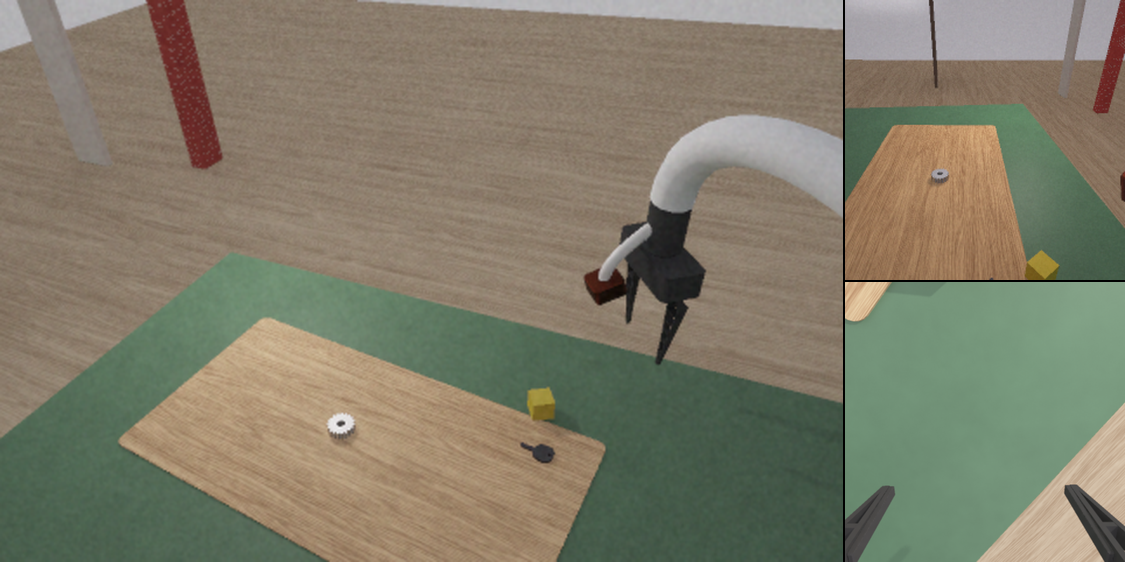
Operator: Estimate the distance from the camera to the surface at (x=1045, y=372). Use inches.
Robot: It's about 7.2 inches away.
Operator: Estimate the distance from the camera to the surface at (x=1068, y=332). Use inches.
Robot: Around 6.9 inches.
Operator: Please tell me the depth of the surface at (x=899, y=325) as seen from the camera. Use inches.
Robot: I'd estimate 6.6 inches.
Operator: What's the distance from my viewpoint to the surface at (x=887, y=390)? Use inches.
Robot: I'd estimate 7.1 inches.
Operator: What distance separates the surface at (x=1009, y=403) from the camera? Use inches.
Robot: 7.4 inches.
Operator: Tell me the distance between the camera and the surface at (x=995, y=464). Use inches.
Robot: 8.0 inches, roughly.
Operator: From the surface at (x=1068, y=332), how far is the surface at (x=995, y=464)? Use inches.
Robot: I get 4.6 inches.
